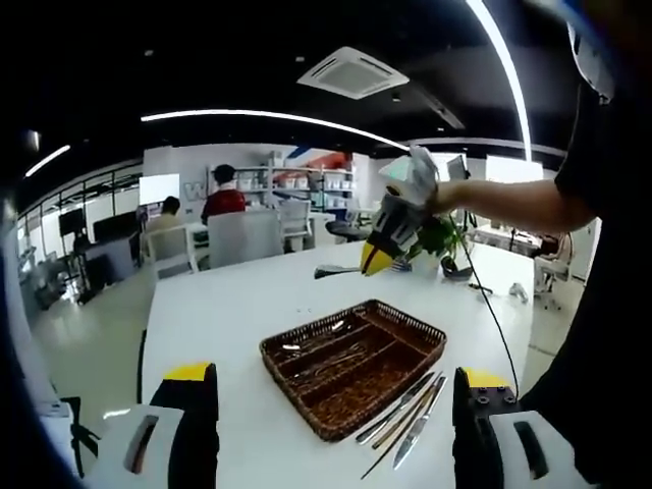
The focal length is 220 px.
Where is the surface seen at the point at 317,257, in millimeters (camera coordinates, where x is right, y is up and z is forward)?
(-111, 36, 1177)

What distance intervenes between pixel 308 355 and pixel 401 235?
28.3 cm

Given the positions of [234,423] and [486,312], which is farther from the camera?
[486,312]

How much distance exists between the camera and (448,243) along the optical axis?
74.9cm

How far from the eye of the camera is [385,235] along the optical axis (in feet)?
1.035

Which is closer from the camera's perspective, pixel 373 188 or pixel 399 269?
pixel 399 269

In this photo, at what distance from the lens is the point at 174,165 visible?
3.877m

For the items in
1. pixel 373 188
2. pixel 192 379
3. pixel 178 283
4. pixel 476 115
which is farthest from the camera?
pixel 373 188

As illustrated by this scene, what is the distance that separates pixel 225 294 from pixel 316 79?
102.82 inches

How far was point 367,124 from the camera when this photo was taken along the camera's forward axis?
431.9cm

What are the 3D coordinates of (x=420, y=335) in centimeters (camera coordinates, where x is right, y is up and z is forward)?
(20.9, -18.2, 49.3)

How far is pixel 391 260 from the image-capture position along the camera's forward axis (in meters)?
0.318

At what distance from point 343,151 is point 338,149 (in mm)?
193

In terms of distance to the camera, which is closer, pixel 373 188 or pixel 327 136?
pixel 327 136

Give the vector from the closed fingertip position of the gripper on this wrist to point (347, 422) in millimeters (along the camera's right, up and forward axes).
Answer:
(17, -173, 118)

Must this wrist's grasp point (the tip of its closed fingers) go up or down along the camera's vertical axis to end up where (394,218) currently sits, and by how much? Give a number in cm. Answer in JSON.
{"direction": "up", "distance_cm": 11.9}

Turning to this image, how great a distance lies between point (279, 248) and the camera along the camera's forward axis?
1.292 meters

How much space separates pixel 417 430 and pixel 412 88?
381.6 centimetres

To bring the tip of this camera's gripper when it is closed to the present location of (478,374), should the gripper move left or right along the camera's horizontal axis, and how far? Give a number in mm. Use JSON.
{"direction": "right", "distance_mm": 74}

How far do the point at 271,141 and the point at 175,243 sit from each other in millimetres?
4471

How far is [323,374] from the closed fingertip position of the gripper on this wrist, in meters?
0.315

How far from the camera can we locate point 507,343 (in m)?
0.426

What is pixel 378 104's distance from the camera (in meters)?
3.189

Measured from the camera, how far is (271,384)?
0.355 m

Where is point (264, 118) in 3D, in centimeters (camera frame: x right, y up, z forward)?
(-168.5, 334.5, 390.6)

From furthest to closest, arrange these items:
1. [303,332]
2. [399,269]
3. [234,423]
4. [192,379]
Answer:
[399,269] > [303,332] > [234,423] > [192,379]

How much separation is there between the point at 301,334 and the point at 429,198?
39.0 centimetres
